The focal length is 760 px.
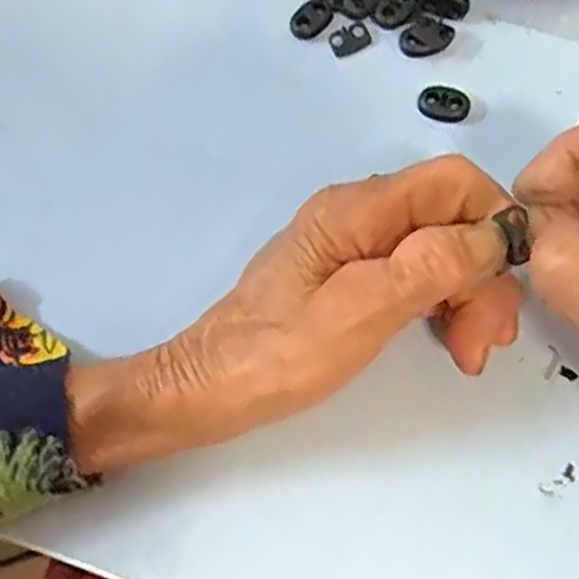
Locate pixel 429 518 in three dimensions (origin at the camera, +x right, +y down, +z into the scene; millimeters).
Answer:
(51, 84, 275)

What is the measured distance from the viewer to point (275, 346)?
23.6cm

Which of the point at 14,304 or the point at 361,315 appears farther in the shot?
the point at 14,304

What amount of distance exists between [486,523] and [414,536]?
27 millimetres

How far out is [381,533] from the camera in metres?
0.277

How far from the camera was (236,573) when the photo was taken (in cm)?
28.0

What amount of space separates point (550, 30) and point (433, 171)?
13.1 cm

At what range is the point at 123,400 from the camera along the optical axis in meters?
0.250

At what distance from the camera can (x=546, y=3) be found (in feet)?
1.070

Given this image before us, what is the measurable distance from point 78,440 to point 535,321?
173mm

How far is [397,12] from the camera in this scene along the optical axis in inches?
13.31

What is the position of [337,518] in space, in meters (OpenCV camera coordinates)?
(0.018, 0.085, 0.281)

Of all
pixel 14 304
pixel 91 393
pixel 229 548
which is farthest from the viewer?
pixel 14 304

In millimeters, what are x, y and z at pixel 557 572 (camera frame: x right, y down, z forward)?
(94, 99, 261)

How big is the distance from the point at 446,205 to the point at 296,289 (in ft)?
0.185

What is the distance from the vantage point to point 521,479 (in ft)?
0.895

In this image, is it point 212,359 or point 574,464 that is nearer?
point 212,359

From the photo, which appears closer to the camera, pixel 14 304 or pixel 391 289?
pixel 391 289

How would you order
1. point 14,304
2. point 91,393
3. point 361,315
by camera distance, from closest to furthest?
point 361,315
point 91,393
point 14,304

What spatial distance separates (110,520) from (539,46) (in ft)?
0.862

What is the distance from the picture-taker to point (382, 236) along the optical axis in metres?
0.244

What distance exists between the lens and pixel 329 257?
0.242 m

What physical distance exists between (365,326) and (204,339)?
5.4 centimetres
